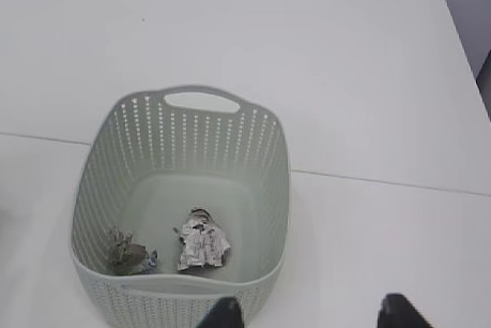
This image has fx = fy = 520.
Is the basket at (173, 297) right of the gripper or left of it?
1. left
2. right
1.
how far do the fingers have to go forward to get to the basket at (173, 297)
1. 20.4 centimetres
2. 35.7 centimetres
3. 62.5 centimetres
1.
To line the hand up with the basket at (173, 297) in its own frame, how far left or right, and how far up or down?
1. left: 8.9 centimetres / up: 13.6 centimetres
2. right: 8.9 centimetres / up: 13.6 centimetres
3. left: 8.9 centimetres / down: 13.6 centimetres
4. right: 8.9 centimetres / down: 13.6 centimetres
3.
